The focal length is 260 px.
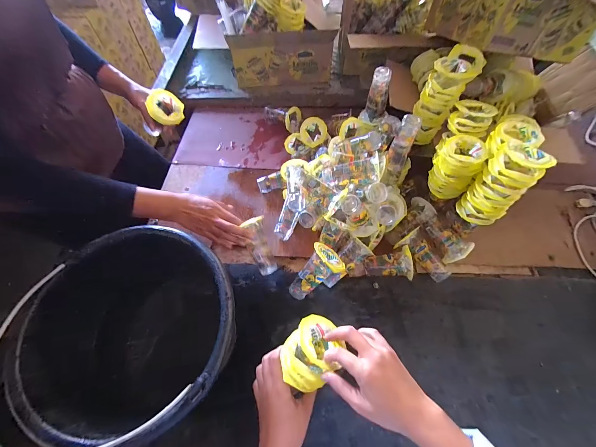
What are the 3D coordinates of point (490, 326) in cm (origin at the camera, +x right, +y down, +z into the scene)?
(39.7, 21.4, 53.3)

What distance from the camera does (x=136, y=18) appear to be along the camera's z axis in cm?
148.3

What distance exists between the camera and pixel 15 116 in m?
0.448

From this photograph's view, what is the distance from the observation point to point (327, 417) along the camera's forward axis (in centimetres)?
45.5

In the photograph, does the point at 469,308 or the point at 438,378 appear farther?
the point at 469,308

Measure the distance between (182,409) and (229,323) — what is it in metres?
0.100

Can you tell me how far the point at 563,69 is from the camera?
690 mm

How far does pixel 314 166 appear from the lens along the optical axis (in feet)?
2.104

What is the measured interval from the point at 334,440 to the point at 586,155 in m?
1.092

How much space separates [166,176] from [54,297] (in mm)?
473

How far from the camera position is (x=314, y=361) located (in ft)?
1.051

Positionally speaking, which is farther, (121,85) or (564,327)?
(121,85)

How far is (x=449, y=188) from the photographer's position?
1.770ft

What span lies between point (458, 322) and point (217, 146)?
80.4 centimetres

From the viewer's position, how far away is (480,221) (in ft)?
1.712

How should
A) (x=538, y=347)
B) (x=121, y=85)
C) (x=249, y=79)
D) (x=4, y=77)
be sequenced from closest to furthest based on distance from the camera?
(x=4, y=77), (x=538, y=347), (x=121, y=85), (x=249, y=79)

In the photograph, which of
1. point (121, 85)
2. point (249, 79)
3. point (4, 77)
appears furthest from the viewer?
point (249, 79)

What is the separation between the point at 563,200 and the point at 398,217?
49.5cm

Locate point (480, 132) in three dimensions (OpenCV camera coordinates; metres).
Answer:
(0.390, -0.194, 0.550)

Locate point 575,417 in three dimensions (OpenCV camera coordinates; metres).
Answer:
(0.503, 0.352, 0.467)

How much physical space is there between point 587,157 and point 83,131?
1388 mm

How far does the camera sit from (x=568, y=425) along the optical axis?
46.1cm

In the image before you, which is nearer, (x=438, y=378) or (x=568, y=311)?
(x=438, y=378)
